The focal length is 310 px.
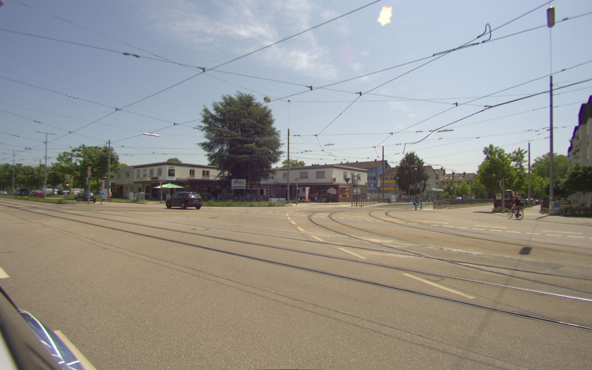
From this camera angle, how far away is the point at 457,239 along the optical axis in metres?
10.8

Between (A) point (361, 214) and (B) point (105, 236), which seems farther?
(A) point (361, 214)

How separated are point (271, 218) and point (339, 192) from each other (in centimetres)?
4276

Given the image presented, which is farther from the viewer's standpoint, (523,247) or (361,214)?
(361,214)

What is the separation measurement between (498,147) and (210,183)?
45.1m

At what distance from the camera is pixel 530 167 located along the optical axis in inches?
2182

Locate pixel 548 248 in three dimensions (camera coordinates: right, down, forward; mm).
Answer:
(7780, 1893, 9324)

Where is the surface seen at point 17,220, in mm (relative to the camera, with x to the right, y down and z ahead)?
(-13335, 1746, 14979)

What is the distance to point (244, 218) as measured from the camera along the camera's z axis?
59.9 ft

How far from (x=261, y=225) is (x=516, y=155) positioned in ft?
158

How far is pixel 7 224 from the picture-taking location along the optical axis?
13343 millimetres

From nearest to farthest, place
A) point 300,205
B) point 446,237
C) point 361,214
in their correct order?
point 446,237 → point 361,214 → point 300,205

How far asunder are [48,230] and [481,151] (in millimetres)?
39670

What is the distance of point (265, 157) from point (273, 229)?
38094 millimetres

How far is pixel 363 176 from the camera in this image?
222 ft

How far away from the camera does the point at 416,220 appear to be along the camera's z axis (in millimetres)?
20293

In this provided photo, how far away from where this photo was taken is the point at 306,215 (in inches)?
930

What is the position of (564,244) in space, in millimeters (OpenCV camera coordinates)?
(9029, 1946, 10162)

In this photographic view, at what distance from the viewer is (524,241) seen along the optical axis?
10.7m

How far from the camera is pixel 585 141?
36.1 m

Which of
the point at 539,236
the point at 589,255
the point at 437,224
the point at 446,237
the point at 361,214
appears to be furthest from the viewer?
the point at 361,214

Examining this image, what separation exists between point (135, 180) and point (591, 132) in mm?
72512

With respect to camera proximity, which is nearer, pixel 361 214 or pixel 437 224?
pixel 437 224
